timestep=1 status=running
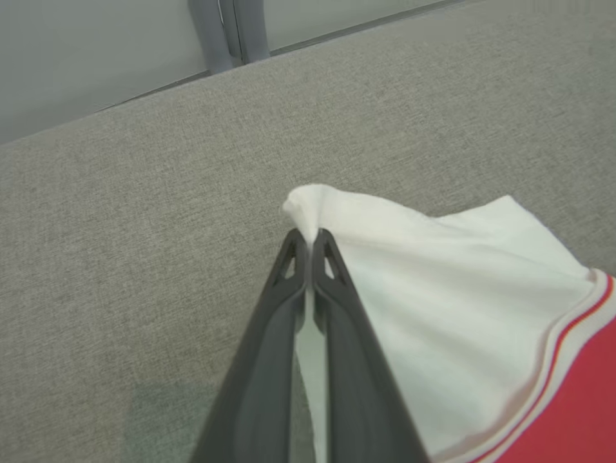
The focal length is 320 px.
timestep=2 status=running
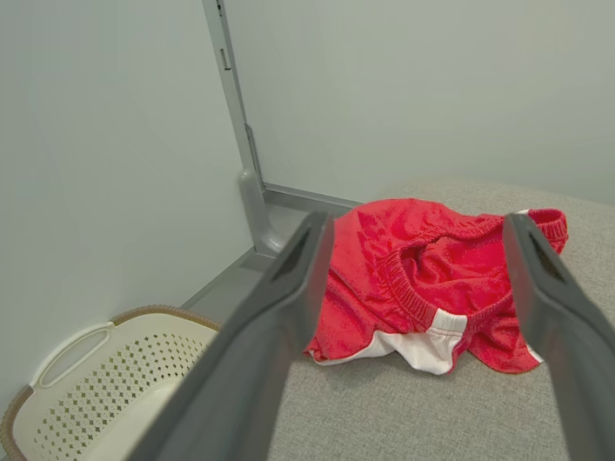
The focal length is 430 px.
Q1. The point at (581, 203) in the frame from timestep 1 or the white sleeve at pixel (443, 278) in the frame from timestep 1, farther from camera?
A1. point at (581, 203) in the frame from timestep 1

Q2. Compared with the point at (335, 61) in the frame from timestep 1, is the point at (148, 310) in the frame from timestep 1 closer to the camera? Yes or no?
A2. yes

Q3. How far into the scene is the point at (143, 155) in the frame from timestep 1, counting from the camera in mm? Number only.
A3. 185

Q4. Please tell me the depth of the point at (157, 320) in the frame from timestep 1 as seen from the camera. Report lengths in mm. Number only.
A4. 154

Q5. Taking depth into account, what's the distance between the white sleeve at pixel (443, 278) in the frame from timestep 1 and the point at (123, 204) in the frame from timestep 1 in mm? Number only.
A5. 171

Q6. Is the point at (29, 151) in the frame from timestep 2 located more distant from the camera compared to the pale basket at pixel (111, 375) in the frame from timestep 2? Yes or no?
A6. no

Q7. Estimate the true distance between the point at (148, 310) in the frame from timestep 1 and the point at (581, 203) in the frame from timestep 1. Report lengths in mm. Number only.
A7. 254

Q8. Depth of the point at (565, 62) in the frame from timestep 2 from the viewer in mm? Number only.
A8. 622

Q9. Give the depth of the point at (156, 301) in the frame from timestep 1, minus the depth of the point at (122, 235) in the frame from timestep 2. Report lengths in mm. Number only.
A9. -527

